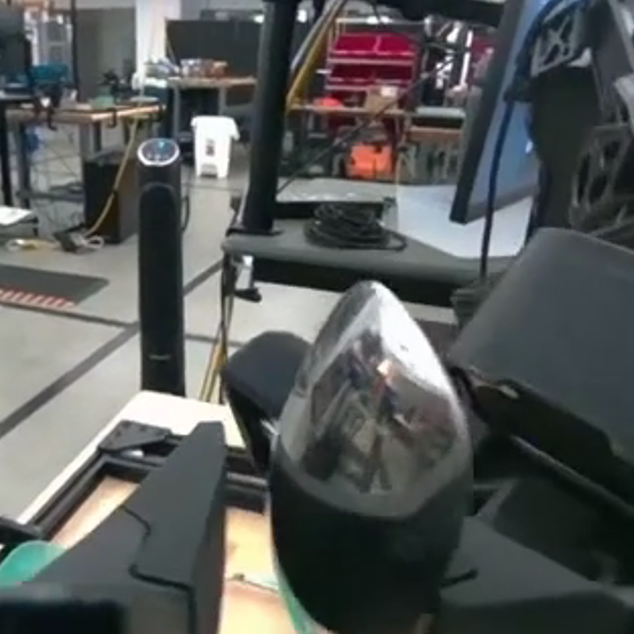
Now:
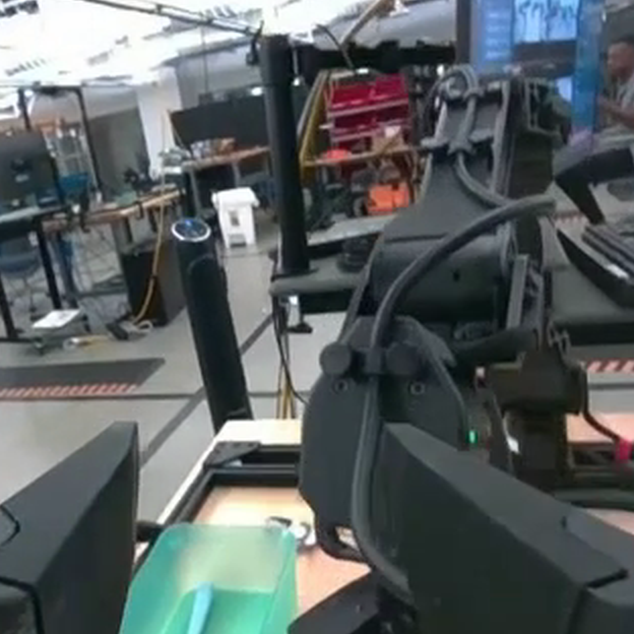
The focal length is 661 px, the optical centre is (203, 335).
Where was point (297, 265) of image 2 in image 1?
[258, 223]
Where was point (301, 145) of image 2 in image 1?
[292, 84]
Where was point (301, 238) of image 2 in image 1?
[270, 190]
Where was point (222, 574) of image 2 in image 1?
hidden
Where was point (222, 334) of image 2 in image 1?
[167, 277]
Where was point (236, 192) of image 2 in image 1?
[217, 120]
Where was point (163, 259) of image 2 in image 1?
[127, 175]
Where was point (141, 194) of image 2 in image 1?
[118, 101]
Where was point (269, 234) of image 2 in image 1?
[241, 172]
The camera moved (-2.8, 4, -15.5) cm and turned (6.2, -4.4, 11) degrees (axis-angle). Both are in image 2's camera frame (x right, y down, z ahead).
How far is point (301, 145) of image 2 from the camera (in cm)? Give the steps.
In image 1: (292, 84)
Lens distortion: small
Corrected for the turn = (292, 84) rotated by (-6.2, 4.4, -11) degrees = (298, 144)
Shift in x = 298 − 301 = -3 px, too small to triangulate
Estimated depth ≈ 111.4 cm
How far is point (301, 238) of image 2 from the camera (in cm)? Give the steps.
In image 1: (270, 190)
Lens distortion: small
Corrected for the turn = (270, 190) rotated by (-6.2, 4.4, -11) degrees = (298, 247)
Shift in y = 247 − 238 = 9 px, too small to triangulate
Estimated depth ≈ 115.2 cm
